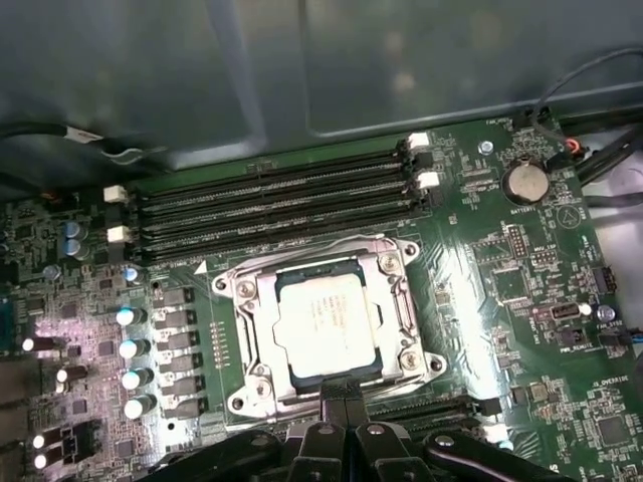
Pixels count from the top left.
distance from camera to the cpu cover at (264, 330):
18 cm
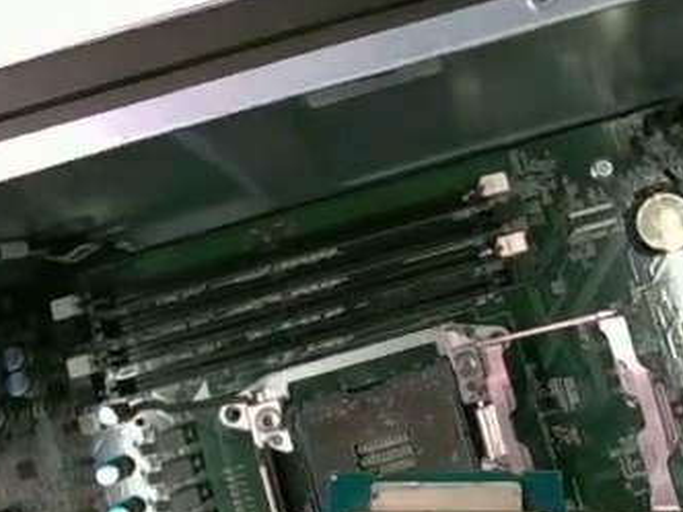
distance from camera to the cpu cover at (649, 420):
22 cm
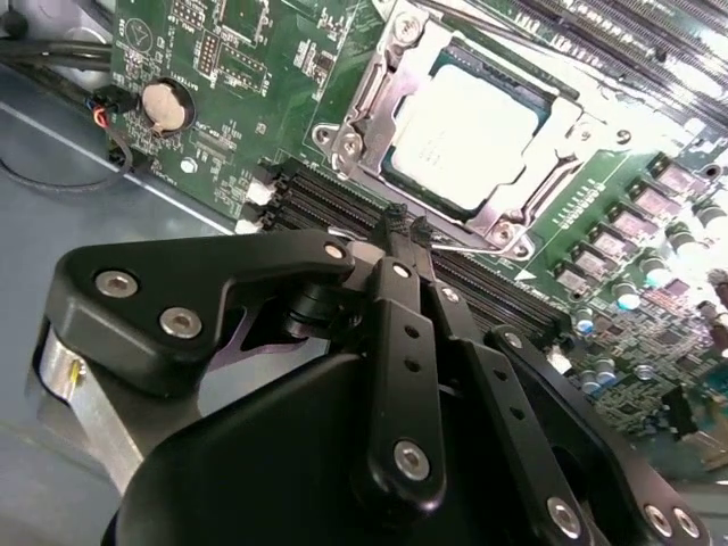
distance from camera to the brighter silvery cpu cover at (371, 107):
16 cm
